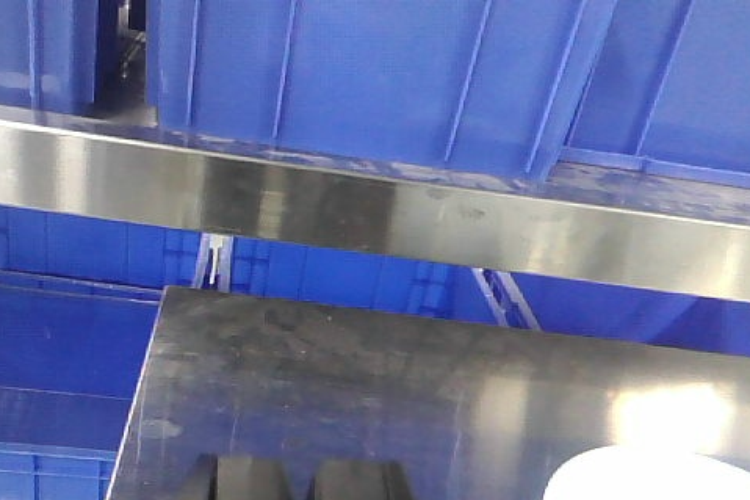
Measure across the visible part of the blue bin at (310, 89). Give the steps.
Physical span ≈ 31.9 cm
Edges: (149, 89), (581, 89)
Span in pixels = 581 − 149 = 432 px
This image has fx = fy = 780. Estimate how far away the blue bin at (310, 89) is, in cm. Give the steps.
Distance from the camera = focal length × physical span / span in pixels = 780 × 31.9 / 432 = 57.6 cm
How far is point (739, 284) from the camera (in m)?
0.59
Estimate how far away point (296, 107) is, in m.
0.58
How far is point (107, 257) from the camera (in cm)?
132.7
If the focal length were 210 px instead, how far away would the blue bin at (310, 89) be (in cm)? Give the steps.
Distance from the camera = focal length × physical span / span in pixels = 210 × 31.9 / 432 = 15.5 cm
